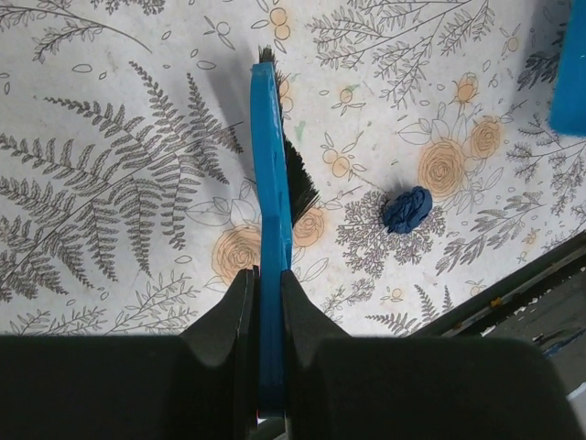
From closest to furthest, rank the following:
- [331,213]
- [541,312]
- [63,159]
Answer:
1. [63,159]
2. [331,213]
3. [541,312]

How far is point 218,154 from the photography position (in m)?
0.22

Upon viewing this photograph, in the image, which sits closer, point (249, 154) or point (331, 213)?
point (249, 154)

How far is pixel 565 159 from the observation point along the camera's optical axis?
0.32 metres

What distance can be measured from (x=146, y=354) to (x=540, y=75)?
340 mm

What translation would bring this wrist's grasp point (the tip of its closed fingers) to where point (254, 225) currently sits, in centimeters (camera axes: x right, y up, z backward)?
(-1.4, 1.7, -8.4)

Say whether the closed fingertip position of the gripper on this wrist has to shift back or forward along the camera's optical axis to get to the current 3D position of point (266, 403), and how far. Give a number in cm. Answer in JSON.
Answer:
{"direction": "back", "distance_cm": 5.2}

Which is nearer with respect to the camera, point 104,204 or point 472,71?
point 104,204

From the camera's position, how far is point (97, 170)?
0.641 feet

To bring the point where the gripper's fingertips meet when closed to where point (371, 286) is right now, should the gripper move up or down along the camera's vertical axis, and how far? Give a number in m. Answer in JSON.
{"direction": "down", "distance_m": 0.025}

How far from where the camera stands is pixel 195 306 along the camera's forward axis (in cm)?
22.9

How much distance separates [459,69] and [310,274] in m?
0.17

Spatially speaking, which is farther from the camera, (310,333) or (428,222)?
(428,222)

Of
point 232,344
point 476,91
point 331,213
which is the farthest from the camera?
point 476,91

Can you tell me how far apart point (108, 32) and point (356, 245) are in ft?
0.61

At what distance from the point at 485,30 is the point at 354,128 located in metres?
0.12

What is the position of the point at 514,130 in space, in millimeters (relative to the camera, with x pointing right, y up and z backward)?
(160, 65, -291)

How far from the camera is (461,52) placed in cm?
26.1

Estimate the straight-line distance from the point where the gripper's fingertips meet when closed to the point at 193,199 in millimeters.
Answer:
88

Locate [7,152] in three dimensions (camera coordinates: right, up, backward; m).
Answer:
(-0.136, 0.032, -0.179)

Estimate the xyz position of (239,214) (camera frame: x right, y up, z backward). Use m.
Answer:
(-0.031, 0.003, -0.228)

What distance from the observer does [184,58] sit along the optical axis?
7.88 inches

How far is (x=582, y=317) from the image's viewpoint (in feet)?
1.20

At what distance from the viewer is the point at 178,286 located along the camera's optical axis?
0.22 meters

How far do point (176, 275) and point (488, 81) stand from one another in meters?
0.24

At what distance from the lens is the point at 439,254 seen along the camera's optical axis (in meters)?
0.29

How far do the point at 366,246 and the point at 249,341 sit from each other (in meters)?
0.19
